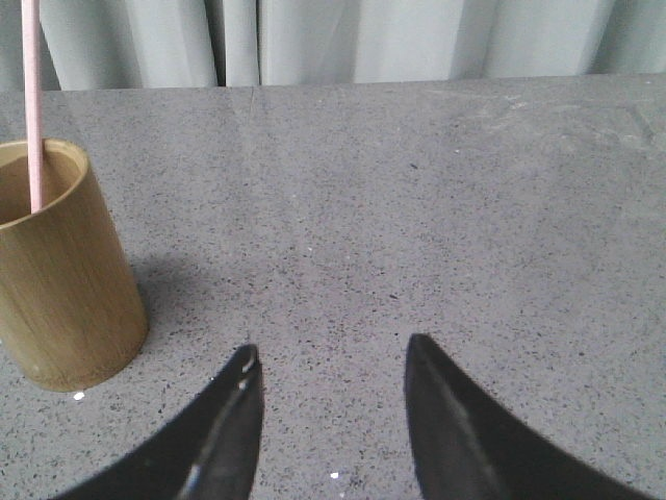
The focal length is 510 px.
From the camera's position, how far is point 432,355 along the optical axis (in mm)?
101

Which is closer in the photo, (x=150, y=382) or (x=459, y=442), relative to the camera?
(x=459, y=442)

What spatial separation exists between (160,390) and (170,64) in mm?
432

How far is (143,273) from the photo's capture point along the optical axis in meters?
0.39

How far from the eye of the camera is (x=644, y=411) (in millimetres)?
300

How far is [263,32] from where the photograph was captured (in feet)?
1.96

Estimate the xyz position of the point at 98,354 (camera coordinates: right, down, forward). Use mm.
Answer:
(-135, 68, 300)

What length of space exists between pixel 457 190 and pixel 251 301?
0.22m

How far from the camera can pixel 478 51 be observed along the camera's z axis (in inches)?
25.59

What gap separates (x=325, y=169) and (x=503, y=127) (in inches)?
8.10

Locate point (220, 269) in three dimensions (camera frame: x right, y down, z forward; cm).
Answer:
(-8.4, 2.4, 39.0)

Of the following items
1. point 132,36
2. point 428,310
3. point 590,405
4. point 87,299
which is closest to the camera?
point 87,299

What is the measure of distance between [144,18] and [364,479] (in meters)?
0.54

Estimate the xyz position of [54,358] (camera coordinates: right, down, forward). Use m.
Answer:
(-0.153, 0.067, 0.287)

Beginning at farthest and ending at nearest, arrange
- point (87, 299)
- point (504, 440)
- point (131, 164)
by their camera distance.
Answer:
point (131, 164)
point (87, 299)
point (504, 440)

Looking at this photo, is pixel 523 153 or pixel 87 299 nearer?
pixel 87 299

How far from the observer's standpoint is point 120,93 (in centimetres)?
61.3

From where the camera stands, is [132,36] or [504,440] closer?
[504,440]

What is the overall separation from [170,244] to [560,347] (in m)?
0.29

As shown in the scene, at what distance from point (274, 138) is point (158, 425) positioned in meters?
0.32

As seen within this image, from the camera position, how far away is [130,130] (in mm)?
548

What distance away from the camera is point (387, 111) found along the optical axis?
0.58 metres

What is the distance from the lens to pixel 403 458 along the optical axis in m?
0.28
